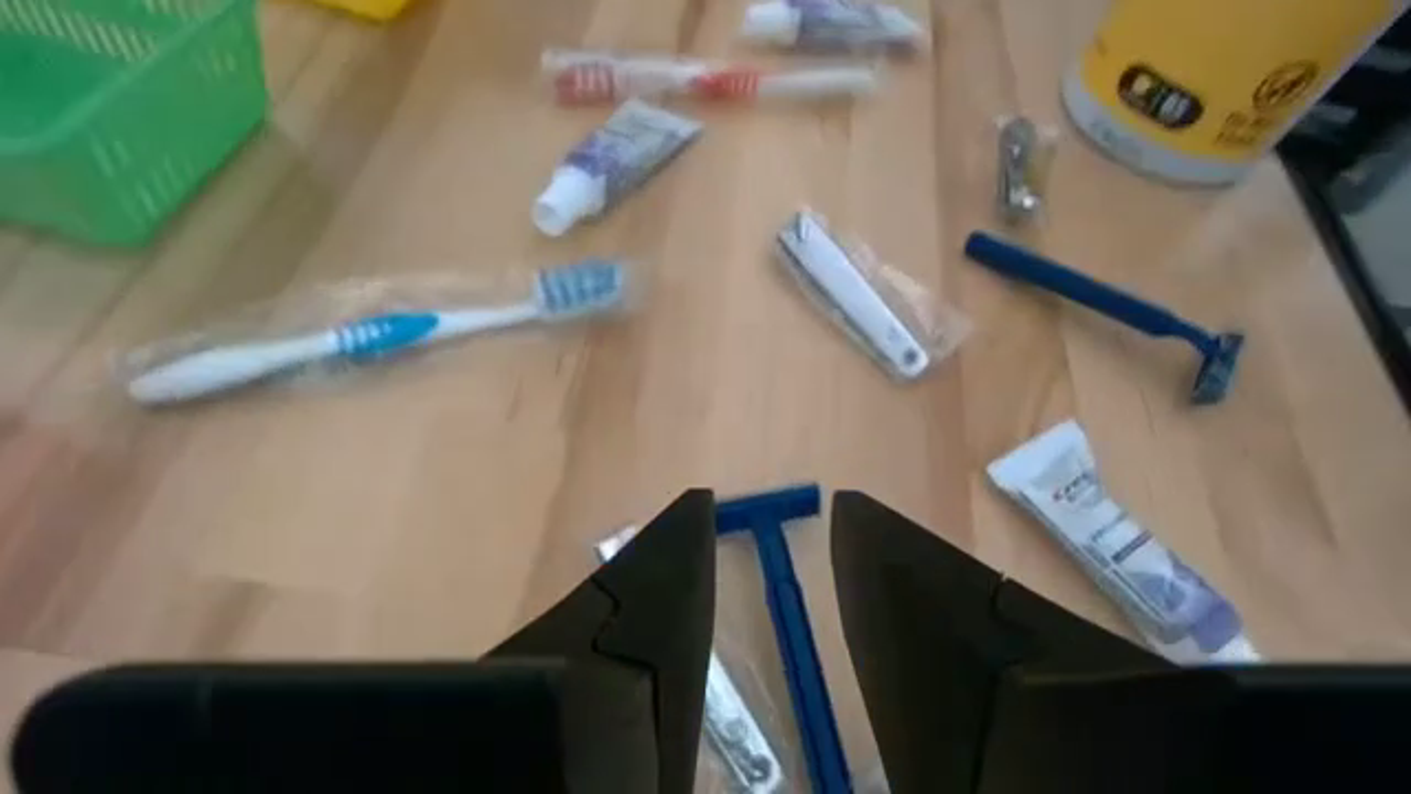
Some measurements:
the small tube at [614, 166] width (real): 2.7 cm.
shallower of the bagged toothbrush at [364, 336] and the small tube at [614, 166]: The bagged toothbrush.
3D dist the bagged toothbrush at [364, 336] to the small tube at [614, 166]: 11.7 cm.
